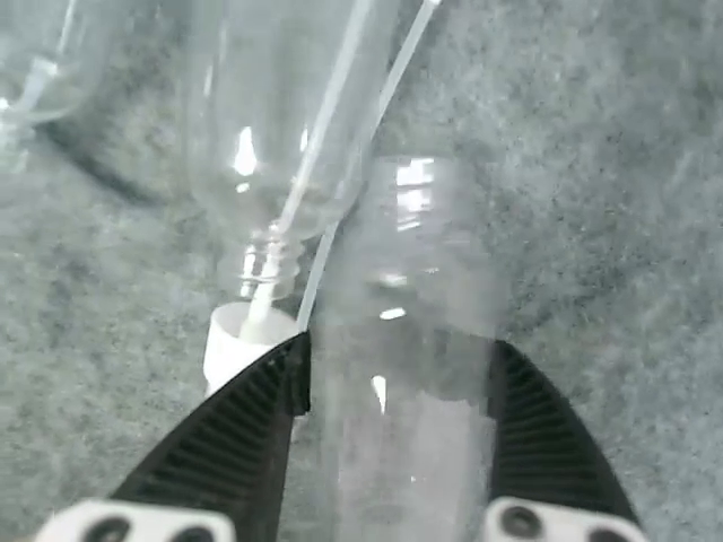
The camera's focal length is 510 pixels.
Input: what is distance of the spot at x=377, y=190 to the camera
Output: The camera is separated from the spot at x=377, y=190 by 14.7 cm.
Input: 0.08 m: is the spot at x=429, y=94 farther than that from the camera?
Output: Yes
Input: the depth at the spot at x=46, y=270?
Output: The spot at x=46, y=270 appears at a camera distance of 14.5 cm.
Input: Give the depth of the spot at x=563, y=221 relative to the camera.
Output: The range from the camera to the spot at x=563, y=221 is 15.3 cm.
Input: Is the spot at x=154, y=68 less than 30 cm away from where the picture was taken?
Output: Yes
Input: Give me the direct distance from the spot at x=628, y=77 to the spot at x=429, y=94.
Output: distance from the spot at x=628, y=77 to the spot at x=429, y=94 is roughly 5.6 cm
